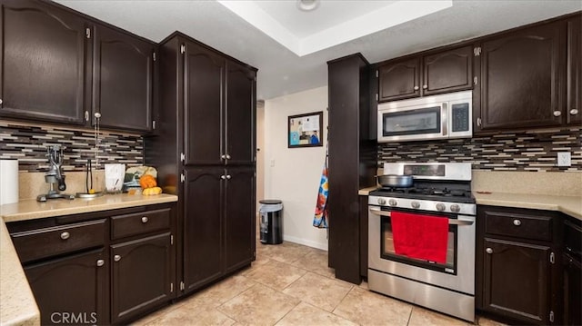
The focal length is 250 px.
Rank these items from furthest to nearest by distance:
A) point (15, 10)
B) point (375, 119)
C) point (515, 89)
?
1. point (375, 119)
2. point (515, 89)
3. point (15, 10)

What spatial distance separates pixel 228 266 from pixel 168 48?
204 cm

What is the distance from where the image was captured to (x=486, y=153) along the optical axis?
2250mm

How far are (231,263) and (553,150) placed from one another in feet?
9.72

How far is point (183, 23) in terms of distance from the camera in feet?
6.23

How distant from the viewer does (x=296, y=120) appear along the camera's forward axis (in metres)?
3.57

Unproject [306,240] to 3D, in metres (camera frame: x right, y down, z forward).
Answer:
(0.21, 1.09, 3.47)

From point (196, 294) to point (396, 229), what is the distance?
1792 millimetres

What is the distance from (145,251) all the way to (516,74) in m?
3.13

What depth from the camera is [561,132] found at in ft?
6.53

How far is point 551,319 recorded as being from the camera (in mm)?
1604

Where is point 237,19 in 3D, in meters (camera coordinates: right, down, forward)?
(-0.40, -1.07, 1.83)

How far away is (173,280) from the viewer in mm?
1956

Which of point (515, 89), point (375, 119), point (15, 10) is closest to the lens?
point (15, 10)

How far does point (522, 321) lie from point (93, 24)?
12.3ft

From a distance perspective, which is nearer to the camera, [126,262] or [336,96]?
[126,262]

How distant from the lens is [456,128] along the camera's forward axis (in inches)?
83.3

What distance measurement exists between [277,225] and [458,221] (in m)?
2.25

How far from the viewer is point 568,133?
197cm

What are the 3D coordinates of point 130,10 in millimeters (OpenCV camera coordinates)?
(-1144, -1089, 1756)

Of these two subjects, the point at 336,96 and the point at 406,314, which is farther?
the point at 336,96

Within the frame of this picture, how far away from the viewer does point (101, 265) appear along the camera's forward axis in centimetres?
160

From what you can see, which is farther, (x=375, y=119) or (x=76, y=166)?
(x=375, y=119)
